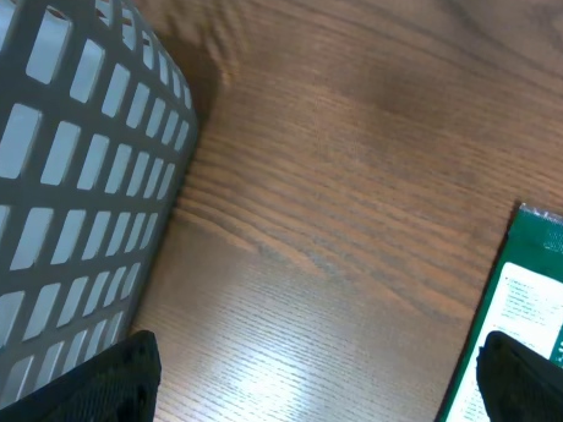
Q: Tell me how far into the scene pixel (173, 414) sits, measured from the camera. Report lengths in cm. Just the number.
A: 32.6
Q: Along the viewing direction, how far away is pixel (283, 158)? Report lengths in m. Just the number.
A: 0.323
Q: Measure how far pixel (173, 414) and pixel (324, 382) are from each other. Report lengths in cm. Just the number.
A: 12.6
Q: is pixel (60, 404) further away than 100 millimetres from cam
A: No.
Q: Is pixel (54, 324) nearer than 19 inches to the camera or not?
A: Yes.
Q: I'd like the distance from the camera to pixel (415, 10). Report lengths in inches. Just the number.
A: 12.3
